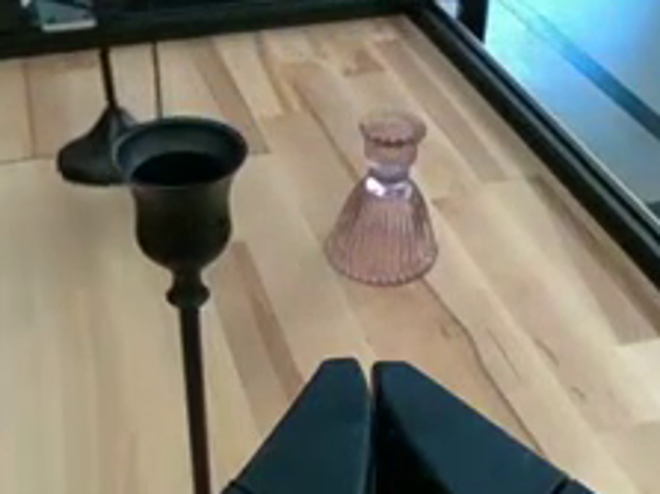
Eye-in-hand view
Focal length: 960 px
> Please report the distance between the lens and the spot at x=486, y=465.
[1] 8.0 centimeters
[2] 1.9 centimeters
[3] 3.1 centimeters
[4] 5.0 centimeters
1
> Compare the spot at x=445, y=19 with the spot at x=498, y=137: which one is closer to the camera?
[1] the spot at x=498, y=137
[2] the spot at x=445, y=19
1
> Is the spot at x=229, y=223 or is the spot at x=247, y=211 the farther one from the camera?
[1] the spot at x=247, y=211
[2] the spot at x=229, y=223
1
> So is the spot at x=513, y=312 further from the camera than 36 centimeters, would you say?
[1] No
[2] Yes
2
